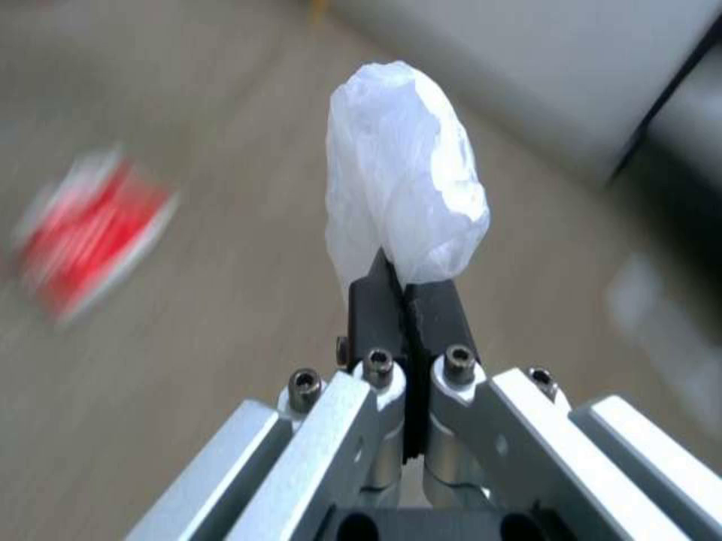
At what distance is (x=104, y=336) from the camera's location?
1.349 ft

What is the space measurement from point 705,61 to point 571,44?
0.550 meters

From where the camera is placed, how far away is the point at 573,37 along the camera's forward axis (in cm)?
163.5

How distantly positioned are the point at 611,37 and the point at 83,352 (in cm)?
205.0

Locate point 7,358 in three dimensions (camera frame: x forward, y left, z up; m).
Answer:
(0.359, 0.348, -0.065)

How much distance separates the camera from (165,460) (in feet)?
1.193

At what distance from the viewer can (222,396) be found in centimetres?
42.7

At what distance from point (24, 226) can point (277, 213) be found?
351 mm

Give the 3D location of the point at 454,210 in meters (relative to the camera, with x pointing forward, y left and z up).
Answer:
(0.126, -0.032, 0.016)

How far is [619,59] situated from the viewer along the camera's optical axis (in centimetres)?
165.7

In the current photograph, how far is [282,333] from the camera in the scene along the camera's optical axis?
20.47 inches

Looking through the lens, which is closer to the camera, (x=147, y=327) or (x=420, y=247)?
(x=420, y=247)

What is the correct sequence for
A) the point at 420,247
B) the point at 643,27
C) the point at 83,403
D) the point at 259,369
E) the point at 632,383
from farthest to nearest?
the point at 643,27 > the point at 632,383 > the point at 259,369 > the point at 83,403 > the point at 420,247

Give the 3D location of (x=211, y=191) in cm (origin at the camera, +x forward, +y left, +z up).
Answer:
(63.9, 26.1, 10.4)

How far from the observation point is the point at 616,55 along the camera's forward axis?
1.650 meters

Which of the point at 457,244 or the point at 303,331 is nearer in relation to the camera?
the point at 457,244

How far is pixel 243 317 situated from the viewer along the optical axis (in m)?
0.508

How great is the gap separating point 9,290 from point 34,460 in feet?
0.537

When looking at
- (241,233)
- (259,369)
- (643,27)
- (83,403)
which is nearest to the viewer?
(83,403)

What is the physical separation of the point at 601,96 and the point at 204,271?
191.6 centimetres

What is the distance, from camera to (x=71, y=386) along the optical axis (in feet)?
1.206

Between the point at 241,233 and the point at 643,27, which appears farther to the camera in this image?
the point at 643,27

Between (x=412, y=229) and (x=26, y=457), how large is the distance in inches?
15.36
